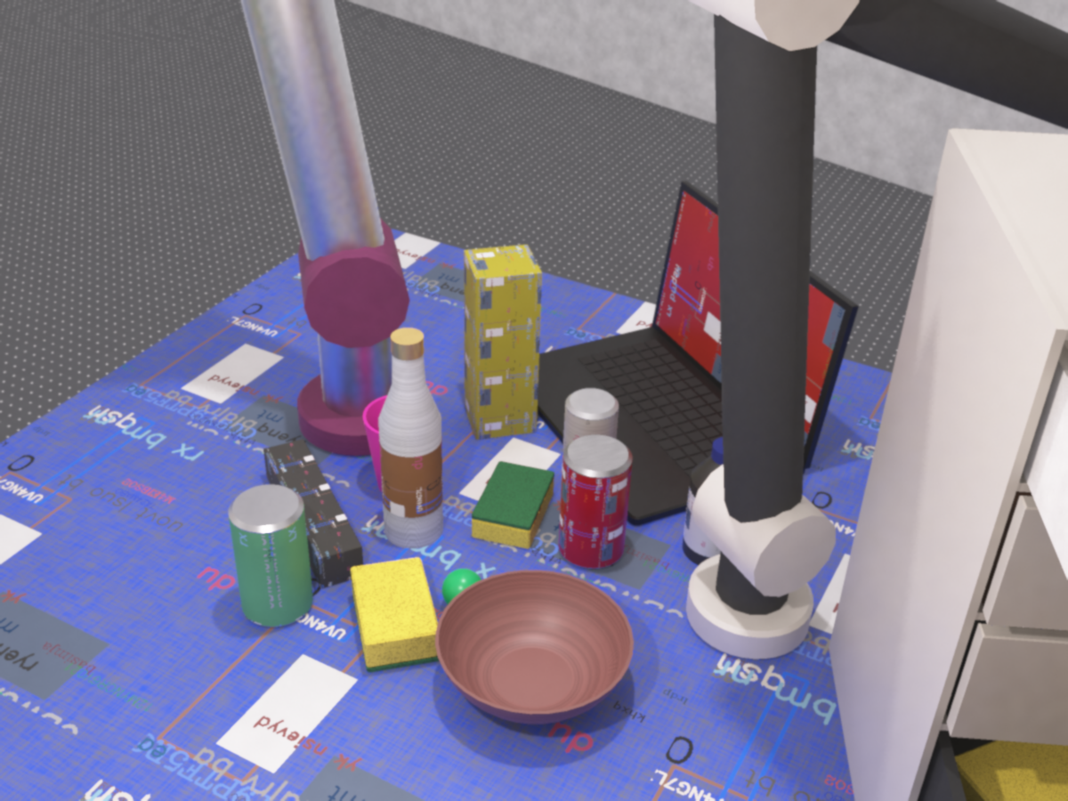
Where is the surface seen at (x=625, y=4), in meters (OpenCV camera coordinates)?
(0.310, -1.348, 4.177)

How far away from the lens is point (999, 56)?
0.888 meters

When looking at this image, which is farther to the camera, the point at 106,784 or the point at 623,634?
the point at 623,634

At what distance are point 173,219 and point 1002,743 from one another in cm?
299.0

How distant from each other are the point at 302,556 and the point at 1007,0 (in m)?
2.927

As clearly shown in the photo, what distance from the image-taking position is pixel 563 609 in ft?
3.707

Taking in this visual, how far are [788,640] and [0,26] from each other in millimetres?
4602

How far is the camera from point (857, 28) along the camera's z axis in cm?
81.6

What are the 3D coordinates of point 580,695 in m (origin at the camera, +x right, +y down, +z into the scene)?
(0.041, 0.257, 1.070)

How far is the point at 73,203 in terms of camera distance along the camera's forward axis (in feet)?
11.459

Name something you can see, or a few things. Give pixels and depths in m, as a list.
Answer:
- bowl (534, 645): 1.120 m
- bottle (410, 449): 1.161 m

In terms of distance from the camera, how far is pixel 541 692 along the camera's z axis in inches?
42.30

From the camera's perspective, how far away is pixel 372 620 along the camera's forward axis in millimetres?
1094

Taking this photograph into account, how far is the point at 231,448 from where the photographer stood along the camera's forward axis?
1.360 m

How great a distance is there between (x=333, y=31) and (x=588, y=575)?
0.570m

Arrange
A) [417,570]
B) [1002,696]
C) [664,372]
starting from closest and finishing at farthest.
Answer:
1. [1002,696]
2. [417,570]
3. [664,372]

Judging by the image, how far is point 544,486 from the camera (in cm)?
127.0

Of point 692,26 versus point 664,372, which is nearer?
point 664,372
